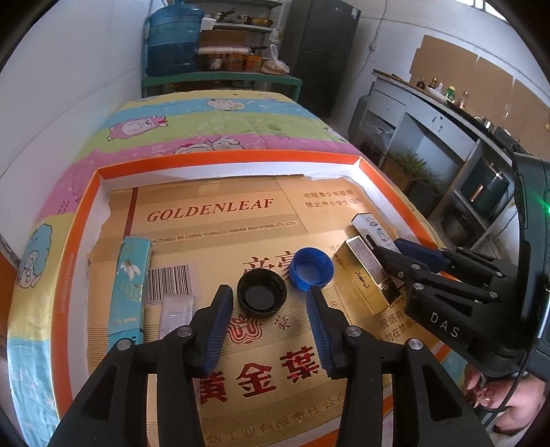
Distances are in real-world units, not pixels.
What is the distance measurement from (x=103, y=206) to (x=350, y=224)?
23.9 centimetres

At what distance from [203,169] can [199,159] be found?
0.039 ft

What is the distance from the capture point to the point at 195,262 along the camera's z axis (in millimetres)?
141

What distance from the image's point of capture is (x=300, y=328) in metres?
0.125

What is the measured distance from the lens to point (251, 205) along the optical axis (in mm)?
189

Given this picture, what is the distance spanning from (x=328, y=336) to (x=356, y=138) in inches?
68.01

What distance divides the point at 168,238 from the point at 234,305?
73 mm

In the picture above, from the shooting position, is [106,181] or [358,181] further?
[358,181]

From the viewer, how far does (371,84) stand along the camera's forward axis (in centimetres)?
153.3

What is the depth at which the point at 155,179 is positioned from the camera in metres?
0.179

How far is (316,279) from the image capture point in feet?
0.478

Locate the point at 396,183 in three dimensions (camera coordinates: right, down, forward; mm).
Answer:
(807, -333, 1167)

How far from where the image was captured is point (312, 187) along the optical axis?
8.92 inches

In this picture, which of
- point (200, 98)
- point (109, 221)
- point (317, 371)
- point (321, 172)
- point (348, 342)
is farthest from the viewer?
point (200, 98)

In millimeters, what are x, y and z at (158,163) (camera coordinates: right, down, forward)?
(-105, -67, 170)

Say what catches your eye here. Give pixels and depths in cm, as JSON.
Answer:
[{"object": "black cap", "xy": [262, 296], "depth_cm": 12.8}, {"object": "orange tray", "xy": [237, 159], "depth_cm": 19.8}]

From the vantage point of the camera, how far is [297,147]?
11.70 inches

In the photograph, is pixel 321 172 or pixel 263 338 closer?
pixel 263 338
